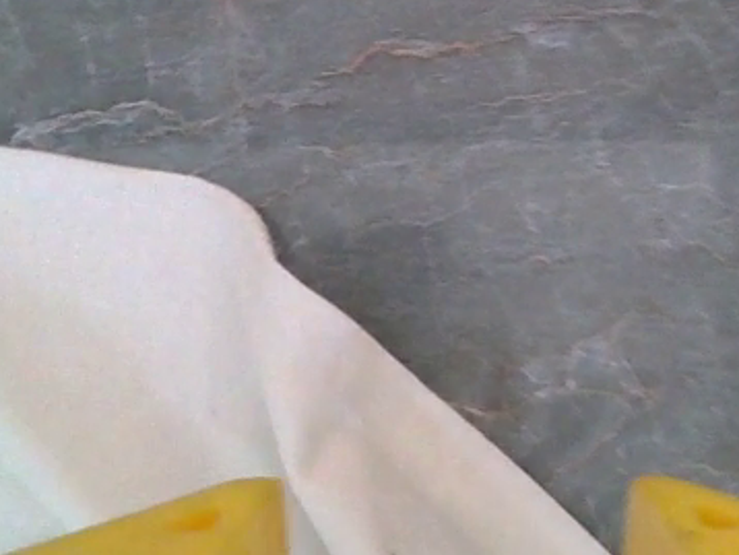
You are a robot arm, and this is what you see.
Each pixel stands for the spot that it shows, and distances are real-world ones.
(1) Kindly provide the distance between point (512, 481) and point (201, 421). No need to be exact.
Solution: 3 in
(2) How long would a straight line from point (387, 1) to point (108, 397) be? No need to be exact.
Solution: 4 in
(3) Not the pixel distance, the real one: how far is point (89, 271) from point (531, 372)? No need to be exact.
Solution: 4 in
